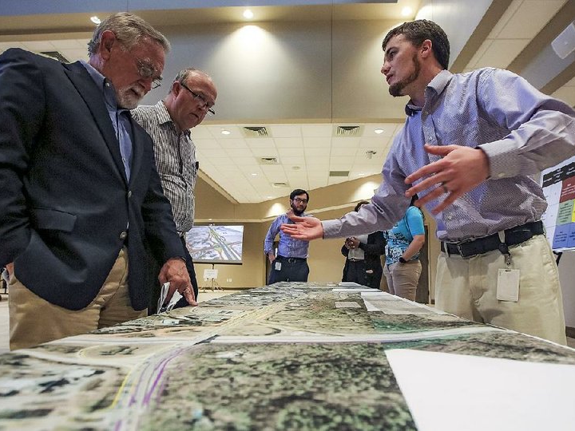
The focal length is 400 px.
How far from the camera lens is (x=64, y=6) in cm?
409

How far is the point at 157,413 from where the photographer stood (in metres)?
0.26

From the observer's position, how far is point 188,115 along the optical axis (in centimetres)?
179

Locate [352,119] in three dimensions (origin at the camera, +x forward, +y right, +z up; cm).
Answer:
(427, 69, 102)

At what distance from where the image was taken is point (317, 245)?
1077 centimetres

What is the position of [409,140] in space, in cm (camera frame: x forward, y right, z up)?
(149, 45, 28)

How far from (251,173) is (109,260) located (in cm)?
762

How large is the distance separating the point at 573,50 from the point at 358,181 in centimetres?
614

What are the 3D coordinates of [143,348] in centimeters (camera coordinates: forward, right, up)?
(47, -17, -16)

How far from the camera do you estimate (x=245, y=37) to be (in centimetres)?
440

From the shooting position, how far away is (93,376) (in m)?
0.34

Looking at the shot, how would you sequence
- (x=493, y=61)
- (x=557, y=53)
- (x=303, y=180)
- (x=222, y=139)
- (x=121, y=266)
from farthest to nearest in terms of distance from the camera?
(x=303, y=180), (x=222, y=139), (x=493, y=61), (x=557, y=53), (x=121, y=266)

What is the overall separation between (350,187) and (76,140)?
8.56m

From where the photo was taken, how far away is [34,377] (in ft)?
1.12

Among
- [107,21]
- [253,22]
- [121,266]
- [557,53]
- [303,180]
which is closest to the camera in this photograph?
[121,266]

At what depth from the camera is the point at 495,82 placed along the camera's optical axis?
116 centimetres

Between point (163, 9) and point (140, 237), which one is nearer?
point (140, 237)

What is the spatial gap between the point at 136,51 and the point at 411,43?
3.03ft

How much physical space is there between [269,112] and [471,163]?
12.0ft

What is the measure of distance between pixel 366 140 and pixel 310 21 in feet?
7.29

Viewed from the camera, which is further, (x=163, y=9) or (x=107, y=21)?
(x=163, y=9)

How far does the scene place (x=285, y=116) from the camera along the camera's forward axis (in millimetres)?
4294

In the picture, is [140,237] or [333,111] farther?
[333,111]
